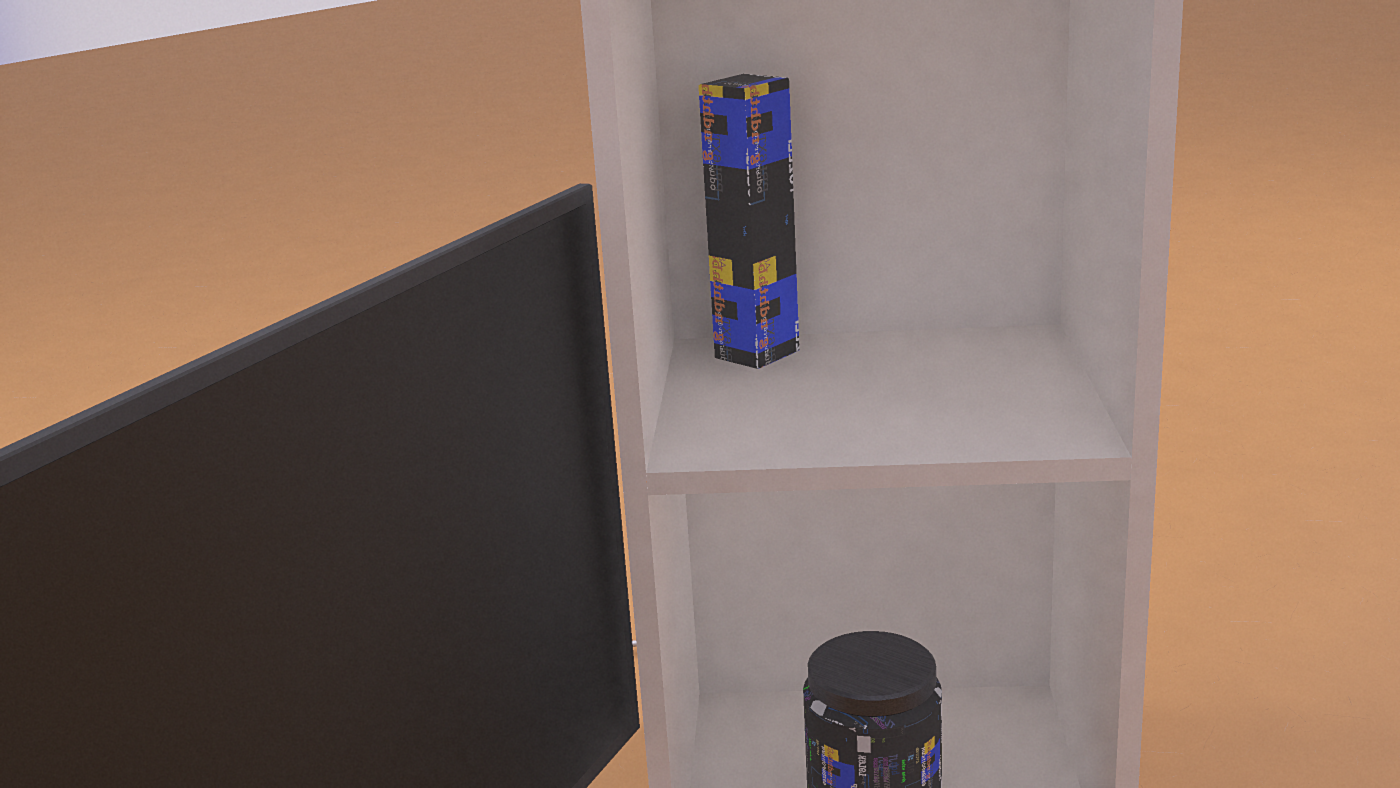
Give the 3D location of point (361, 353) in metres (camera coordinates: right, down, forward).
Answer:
(-0.145, -0.017, 0.634)

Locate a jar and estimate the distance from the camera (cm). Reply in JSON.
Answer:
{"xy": [872, 713], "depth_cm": 89.7}

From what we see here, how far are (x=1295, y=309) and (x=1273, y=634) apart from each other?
2.798ft

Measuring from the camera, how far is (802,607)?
111.2 centimetres

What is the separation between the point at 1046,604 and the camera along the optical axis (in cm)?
109.9

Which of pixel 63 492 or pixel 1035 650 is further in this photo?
pixel 1035 650

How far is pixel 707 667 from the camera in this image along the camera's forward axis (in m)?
1.135

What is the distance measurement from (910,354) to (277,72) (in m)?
3.923

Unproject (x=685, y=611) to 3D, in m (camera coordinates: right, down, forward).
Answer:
(-0.010, 0.154, 1.047)

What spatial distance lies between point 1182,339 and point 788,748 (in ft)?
3.295

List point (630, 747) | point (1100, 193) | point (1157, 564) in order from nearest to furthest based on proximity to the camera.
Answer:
point (1100, 193) → point (630, 747) → point (1157, 564)

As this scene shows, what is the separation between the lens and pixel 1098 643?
36.35 inches

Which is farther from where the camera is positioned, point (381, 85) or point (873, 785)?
point (381, 85)

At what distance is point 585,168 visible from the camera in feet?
9.788

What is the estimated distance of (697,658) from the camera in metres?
1.133

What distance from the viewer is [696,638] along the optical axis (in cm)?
112.6

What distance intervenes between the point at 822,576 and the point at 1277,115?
2356 millimetres

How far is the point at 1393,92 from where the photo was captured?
3206 millimetres
